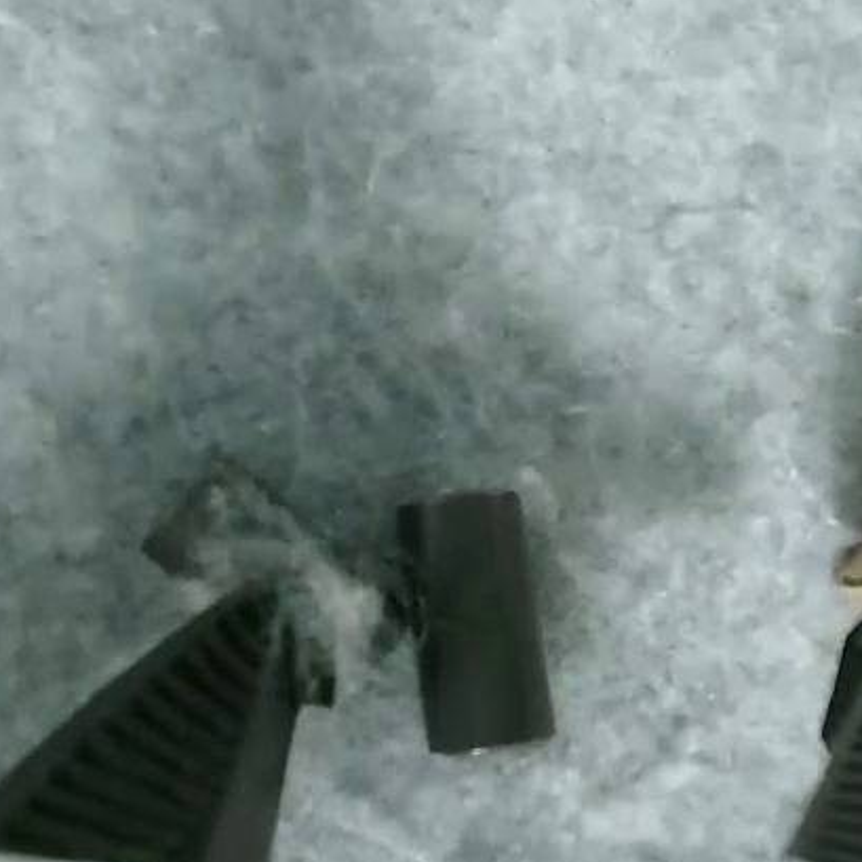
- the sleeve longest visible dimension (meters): 0.03
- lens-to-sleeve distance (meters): 0.12
